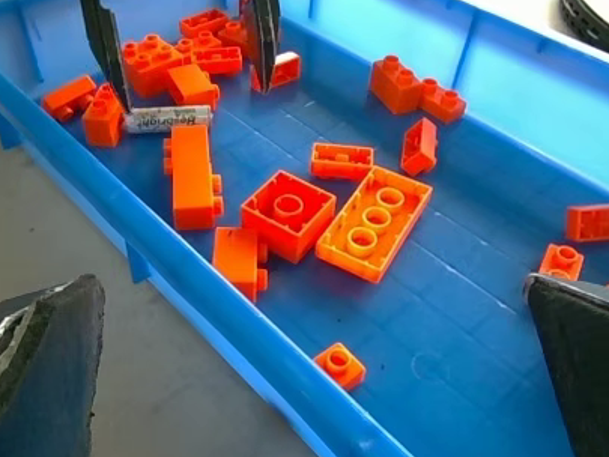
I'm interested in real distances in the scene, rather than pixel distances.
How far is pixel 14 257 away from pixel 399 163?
0.640ft

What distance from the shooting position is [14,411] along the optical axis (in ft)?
0.20

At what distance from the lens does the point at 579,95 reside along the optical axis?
299mm

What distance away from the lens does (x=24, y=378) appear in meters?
0.06

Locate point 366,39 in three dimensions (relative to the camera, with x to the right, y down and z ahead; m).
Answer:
(0.037, -0.116, 0.370)

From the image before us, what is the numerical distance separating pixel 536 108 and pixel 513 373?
0.15m

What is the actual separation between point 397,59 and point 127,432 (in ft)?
0.80

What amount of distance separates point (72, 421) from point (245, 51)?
31.9cm

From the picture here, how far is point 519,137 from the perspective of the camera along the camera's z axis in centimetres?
32.8

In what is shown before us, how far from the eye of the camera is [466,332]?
243mm

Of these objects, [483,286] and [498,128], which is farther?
[498,128]

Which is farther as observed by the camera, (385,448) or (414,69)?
(414,69)

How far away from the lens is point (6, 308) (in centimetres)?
7.6

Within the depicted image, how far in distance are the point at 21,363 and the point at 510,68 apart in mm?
304

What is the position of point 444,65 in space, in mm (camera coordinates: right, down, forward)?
(78, -92, 341)

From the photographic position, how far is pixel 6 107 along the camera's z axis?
0.25 meters

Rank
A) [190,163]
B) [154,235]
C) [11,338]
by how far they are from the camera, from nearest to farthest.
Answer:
1. [11,338]
2. [154,235]
3. [190,163]

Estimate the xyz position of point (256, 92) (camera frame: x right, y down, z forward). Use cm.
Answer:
(-2.9, -8.0, 34.7)

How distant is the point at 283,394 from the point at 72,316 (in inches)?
3.80

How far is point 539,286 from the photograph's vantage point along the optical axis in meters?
0.10

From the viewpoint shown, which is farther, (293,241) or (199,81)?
(199,81)

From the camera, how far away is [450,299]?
254mm

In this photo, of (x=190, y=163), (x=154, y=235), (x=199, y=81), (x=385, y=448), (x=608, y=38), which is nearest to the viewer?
(x=385, y=448)
